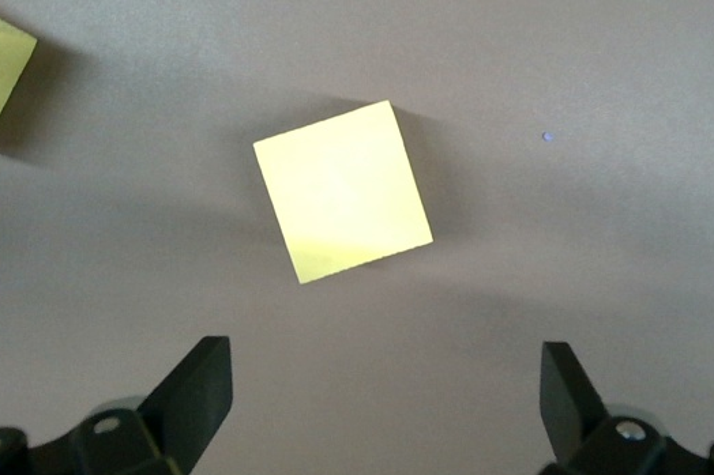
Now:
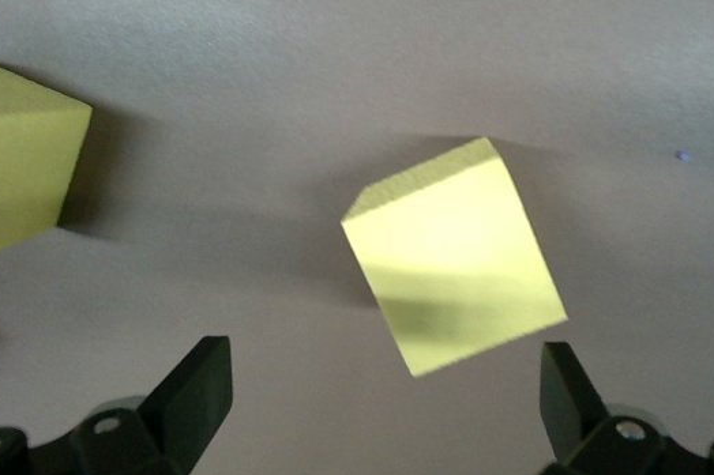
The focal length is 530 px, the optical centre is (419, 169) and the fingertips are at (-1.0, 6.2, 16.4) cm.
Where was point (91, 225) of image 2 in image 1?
[20, 149]
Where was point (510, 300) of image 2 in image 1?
[389, 226]
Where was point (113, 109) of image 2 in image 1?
[57, 44]
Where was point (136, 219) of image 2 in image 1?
[66, 148]
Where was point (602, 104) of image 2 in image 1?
[484, 86]
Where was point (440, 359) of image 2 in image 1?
[326, 270]
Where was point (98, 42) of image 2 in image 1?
out of view
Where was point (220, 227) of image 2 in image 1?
[144, 161]
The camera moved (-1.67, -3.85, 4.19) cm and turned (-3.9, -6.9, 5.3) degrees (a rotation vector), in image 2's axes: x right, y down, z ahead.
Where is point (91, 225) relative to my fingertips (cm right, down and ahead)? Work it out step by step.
Same point in image 1: (20, 149)
Lens distortion: small
Corrected for the turn = (20, 149) rotated by (3.9, 6.9, -5.3) degrees = (110, 147)
Parallax in y = 147 − 225 = -78 px
Pixels from centre = 147 − 169 = -22 px
Depth = (focal length × move down − pixels from centre × move ahead) ÷ parallax = (530 × (-3.85) − (-22) × 4.19) ÷ (-78) = (-2040.5 − (-92.18)) ÷ (-78) = -1948.32 ÷ (-78) = 25.0 cm
Right of the camera = (x − centre x) × depth ÷ focal length = (91 − 419) × 25.0 ÷ 530 = -15.5 cm
Down from the camera = (y − centre y) × depth ÷ focal length = (225 − 169) × 25.0 ÷ 530 = 2.6 cm
From the fingertips = (right, down, depth) − fingertips = (-15.5, 2.6, 25.0) − (-1.0, 6.2, 16.4) = (-14.5, -3.6, 8.6) cm
Between the fingers? no
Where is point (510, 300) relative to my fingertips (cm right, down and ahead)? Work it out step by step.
Same point in image 1: (389, 226)
Lens distortion: small
Corrected for the turn = (389, 226) rotated by (3.9, 6.9, -5.3) degrees = (457, 189)
Parallax in y = 189 − 300 = -111 px
Pixels from centre = 189 − 169 = 20 px
Depth = (focal length × move down − pixels from centre × move ahead) ÷ parallax = (530 × (-3.85) − 20 × 4.19) ÷ (-111) = (-2040.5 − 83.8) ÷ (-111) = -2124.3 ÷ (-111) = 19.1 cm
Right of the camera = (x − centre x) × depth ÷ focal length = (510 − 419) × 19.1 ÷ 530 = 3.3 cm
Down from the camera = (y − centre y) × depth ÷ focal length = (300 − 169) × 19.1 ÷ 530 = 4.7 cm
From the fingertips = (right, down, depth) − fingertips = (3.3, 4.7, 19.1) − (-1.0, 6.2, 16.4) = (4.3, -1.5, 2.7) cm
Between the fingers? no
